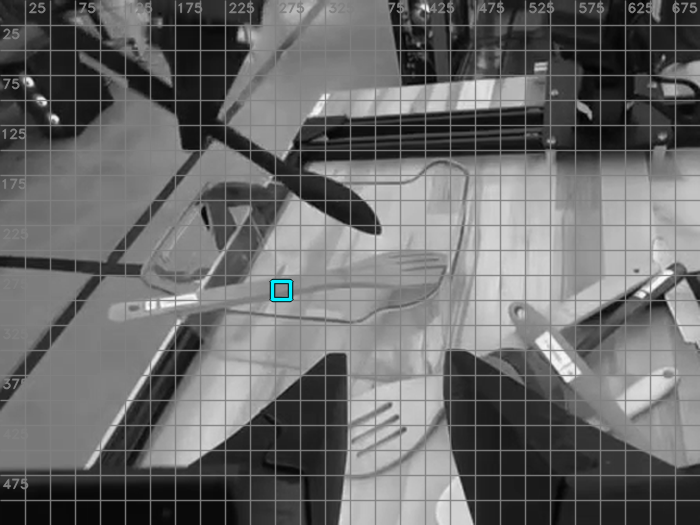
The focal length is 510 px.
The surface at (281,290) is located 0.311 meters from the end effector's fingertips.
